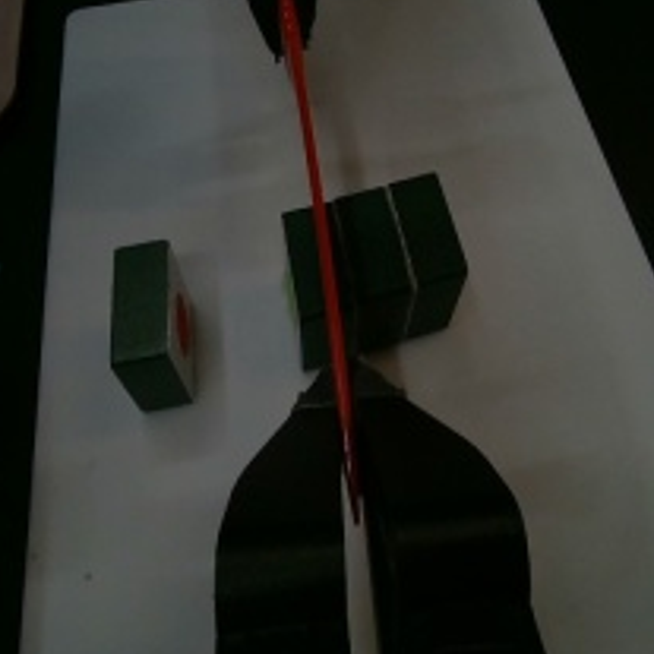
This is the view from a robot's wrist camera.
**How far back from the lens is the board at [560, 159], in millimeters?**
About 225 mm.

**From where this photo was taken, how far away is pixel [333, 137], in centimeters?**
About 23 cm.

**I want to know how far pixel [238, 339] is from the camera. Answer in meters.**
About 0.20 m.

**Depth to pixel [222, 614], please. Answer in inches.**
About 3 in.

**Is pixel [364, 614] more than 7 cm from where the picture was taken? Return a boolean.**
True

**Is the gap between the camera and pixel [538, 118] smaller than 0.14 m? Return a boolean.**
False

